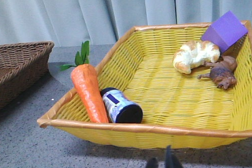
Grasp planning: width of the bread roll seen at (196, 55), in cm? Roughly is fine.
Looks like 6 cm.
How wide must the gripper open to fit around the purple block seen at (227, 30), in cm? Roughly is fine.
Looks like 7 cm.
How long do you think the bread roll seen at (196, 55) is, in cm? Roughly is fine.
I'd put the bread roll seen at (196, 55) at 9 cm.
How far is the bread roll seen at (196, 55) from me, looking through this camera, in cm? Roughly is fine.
It's 51 cm away.
